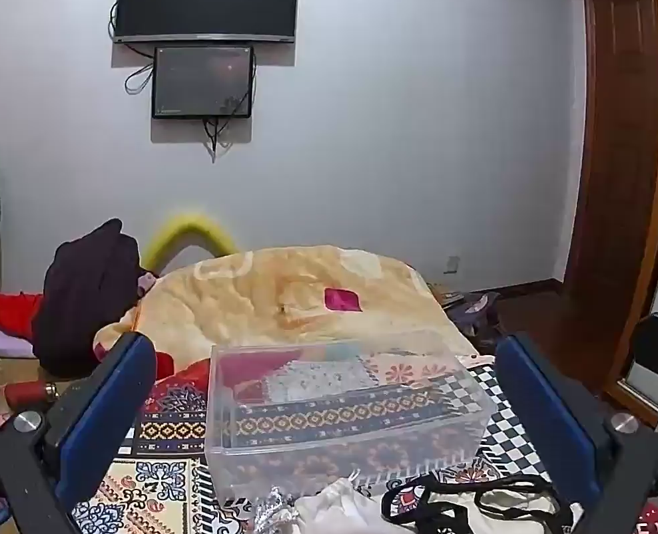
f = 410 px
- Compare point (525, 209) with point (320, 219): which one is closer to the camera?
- point (320, 219)
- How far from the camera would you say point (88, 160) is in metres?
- 1.4 m
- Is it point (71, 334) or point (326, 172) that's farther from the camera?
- point (326, 172)
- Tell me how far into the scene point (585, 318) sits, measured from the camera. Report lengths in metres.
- 2.0 m
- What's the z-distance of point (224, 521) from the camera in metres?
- 0.3 m
